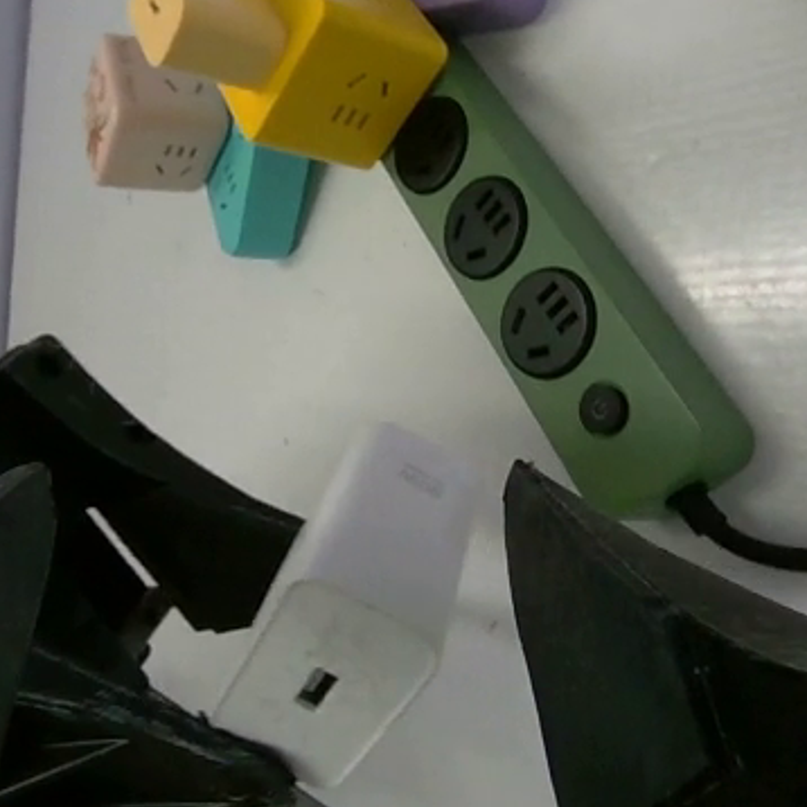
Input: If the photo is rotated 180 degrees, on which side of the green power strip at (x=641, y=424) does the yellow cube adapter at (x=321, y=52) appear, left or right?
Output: right
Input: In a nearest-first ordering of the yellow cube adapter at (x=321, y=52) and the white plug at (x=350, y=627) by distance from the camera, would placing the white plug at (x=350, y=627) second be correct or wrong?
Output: wrong
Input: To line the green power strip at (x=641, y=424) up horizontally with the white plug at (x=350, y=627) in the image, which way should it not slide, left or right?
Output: right
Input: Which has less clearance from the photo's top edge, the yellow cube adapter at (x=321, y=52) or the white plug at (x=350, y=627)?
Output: the yellow cube adapter
